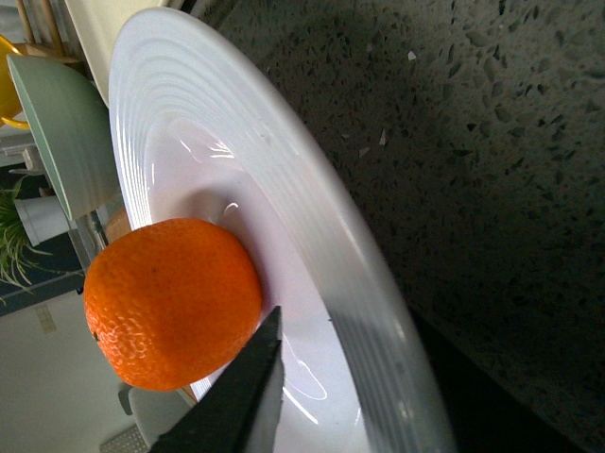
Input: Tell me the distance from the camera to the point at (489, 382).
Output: 0.072m
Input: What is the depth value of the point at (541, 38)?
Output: 0.063m
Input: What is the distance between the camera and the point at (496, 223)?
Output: 0.079m
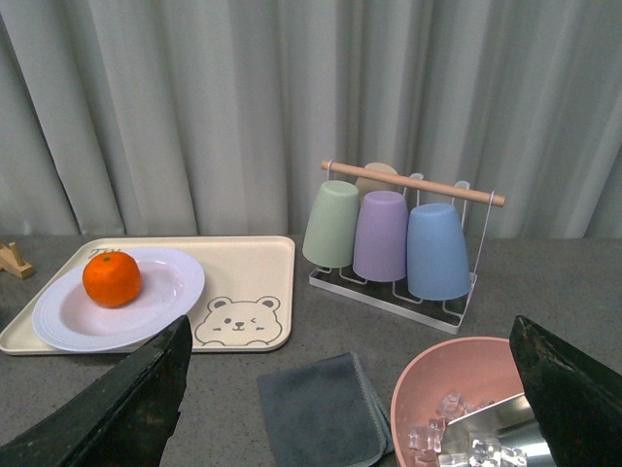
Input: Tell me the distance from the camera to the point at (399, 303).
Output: 0.562m
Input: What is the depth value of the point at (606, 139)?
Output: 0.647m
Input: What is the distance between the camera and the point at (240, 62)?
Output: 0.587m
